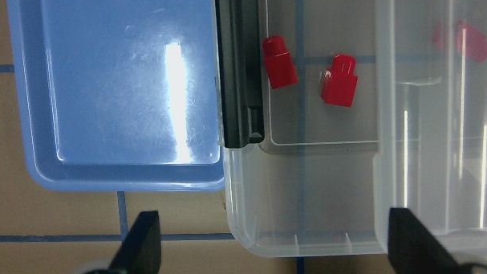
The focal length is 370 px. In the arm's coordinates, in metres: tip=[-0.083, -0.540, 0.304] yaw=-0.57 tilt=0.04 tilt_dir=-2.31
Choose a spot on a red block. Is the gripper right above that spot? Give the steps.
Red block: pixel (339, 85)
Going straight down, the gripper lands at: (260, 130)
Error right in the picture ≈ 0.093 m
Error up in the picture ≈ 0.014 m
Picture right, in the arm's axes = (cos(yaw), sin(yaw)) = (cos(-0.57), sin(-0.57)) = (0.842, -0.540)
Picture up, in the arm's axes = (-sin(yaw), cos(yaw)) = (0.540, 0.842)
Move = error right × picture right + error up × picture up = 0.093 × (0.842, -0.540) + 0.014 × (0.540, 0.842) = (0.086, -0.038) m
New position = tip + move = (-0.083, -0.540) + (0.086, -0.038) = (0.003, -0.578) m
Length of the move = √(0.086² + (-0.038)²) = 0.094 m
Lined up (within 0.02 m)? 0.094 ≥ 0.02, so no
